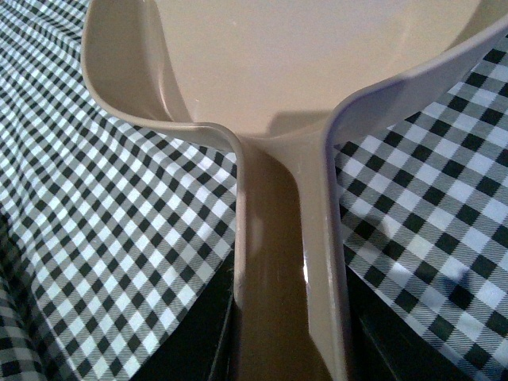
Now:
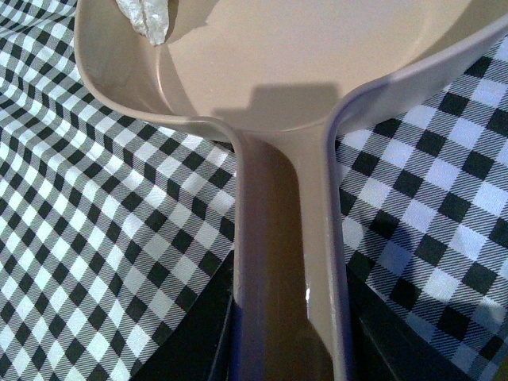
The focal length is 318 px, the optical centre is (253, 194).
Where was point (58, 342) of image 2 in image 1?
[169, 309]
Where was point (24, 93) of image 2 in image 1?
hidden
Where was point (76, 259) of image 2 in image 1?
[186, 246]
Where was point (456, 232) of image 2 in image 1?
[505, 255]
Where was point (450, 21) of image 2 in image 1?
out of view
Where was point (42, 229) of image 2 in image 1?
[156, 220]
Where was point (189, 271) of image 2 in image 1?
hidden
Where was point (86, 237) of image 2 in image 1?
[196, 230]
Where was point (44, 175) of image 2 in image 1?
[159, 178]
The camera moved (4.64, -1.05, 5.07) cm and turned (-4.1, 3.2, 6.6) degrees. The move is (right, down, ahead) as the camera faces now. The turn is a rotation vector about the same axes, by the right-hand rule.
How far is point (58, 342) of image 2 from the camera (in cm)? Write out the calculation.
In image 1: (169, 309)
Lens distortion: small
Without the rotation = (169, 309) rotated by (4.1, -3.2, -6.6) degrees = (164, 295)
Shift in x = 164 - 58 = 106 px
Pixels from centre = 164 - 253 = -89 px
Depth = (focal length · move right - pixels from centre · move ahead) / shift = (318 · 4.64 - (-89) · 5.07) / 106 = (1475.52 - (-451.23)) / 106 = 1926.75 / 106 = 18.2 cm
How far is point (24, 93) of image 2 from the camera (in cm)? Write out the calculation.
In image 1: hidden, so can't triangulate
Depth ≈ 24.9 cm
